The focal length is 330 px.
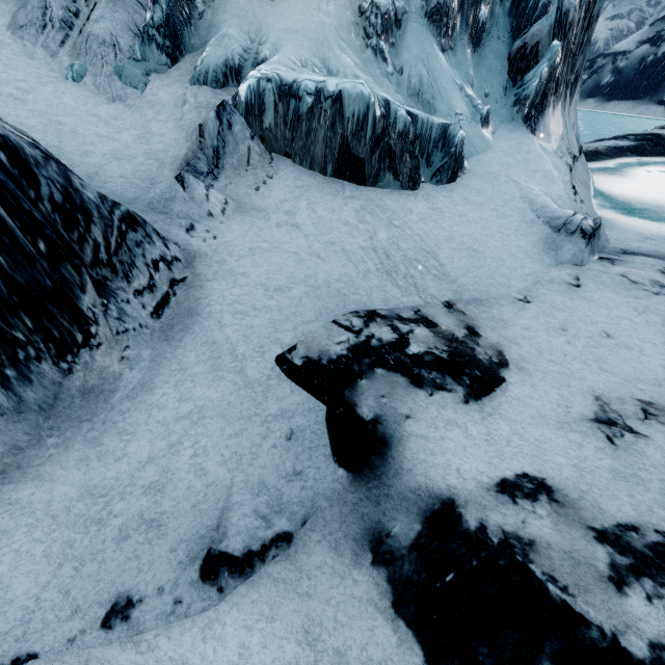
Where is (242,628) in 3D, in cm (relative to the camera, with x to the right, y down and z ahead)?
(-65, 213, 240)

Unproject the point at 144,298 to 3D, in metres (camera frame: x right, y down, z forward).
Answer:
(-2.08, -0.37, 3.68)

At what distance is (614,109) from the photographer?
89.9 ft

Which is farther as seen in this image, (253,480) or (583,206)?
(583,206)

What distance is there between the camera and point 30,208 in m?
2.94

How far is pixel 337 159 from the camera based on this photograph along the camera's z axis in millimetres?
5836

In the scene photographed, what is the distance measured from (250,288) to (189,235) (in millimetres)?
1138

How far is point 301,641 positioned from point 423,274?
459 centimetres

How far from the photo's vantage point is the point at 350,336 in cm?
402

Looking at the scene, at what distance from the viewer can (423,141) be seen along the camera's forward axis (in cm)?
677

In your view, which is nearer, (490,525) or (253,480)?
(490,525)

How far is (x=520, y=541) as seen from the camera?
8.22ft

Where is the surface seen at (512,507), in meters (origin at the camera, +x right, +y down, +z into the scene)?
(1.49, 1.44, 2.74)

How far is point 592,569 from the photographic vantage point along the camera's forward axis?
2.33 meters

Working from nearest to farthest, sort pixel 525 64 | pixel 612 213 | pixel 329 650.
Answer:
pixel 329 650 → pixel 525 64 → pixel 612 213

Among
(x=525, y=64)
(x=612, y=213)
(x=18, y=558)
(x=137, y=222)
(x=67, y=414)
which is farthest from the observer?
(x=612, y=213)

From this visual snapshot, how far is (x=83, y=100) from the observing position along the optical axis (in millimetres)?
5387

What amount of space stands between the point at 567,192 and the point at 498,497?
8.61 meters

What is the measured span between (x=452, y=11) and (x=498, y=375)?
31.1ft

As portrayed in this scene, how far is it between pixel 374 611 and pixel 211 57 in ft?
27.4

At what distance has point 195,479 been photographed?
295 cm

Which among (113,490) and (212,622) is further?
(113,490)

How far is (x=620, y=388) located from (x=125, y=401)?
18.1ft
